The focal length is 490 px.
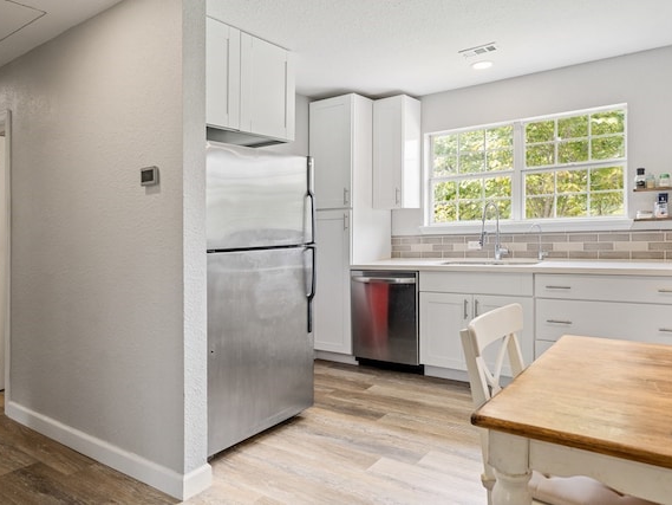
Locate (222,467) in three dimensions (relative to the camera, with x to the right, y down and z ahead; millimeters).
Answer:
(-556, 1053, 2392)

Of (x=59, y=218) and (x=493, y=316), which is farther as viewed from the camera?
(x=59, y=218)

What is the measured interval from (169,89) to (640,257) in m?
3.32

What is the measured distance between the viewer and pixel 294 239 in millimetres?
2960

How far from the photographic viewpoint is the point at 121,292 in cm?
240

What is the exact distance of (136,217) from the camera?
232 centimetres

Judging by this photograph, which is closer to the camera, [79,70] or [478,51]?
[79,70]

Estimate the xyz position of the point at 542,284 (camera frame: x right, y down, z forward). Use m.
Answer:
(1.40, 0.22, 3.35)

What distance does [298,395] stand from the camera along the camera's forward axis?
299 cm

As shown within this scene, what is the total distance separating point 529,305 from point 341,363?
1734 mm

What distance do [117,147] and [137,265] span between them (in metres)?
0.60

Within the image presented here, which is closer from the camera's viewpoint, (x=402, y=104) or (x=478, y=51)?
(x=478, y=51)

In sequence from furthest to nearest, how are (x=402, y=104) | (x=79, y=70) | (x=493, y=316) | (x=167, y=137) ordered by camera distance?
1. (x=402, y=104)
2. (x=79, y=70)
3. (x=167, y=137)
4. (x=493, y=316)

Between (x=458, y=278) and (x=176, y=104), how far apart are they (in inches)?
94.1

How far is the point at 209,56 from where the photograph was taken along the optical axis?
2.84m

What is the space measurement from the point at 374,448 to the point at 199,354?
3.53 feet

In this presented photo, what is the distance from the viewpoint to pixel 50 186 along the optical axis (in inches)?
110

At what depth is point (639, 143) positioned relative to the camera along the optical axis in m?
3.58

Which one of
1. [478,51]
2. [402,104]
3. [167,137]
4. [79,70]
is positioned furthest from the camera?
[402,104]

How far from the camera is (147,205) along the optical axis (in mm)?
2269

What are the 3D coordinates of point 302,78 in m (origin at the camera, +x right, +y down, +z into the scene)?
(-0.27, -1.40, 3.97)

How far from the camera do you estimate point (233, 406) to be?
2.54 metres

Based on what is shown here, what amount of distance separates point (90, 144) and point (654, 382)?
2618mm
